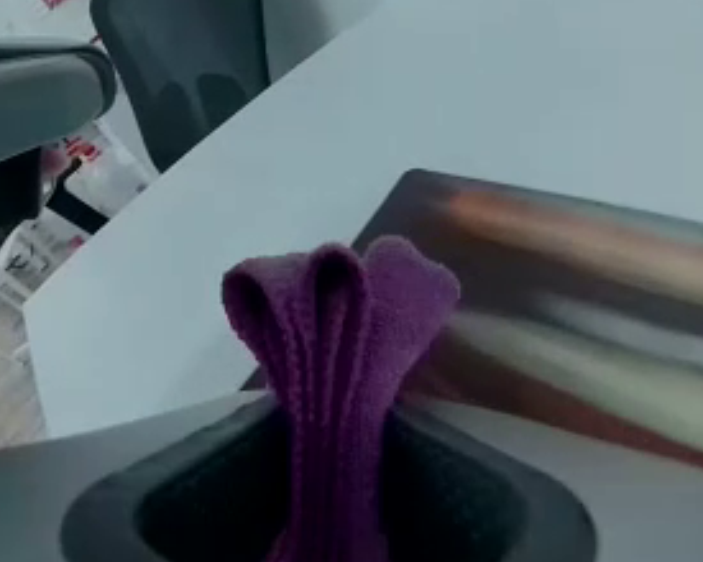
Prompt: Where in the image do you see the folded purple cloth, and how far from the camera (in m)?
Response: (333,412), 0.10 metres

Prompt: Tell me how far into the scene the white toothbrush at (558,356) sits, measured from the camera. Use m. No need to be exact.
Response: No white toothbrush in this image

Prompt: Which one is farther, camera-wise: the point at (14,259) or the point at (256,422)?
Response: point at (14,259)

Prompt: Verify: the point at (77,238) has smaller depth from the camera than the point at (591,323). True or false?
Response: False

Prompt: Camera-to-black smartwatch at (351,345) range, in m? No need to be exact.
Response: No black smartwatch in view

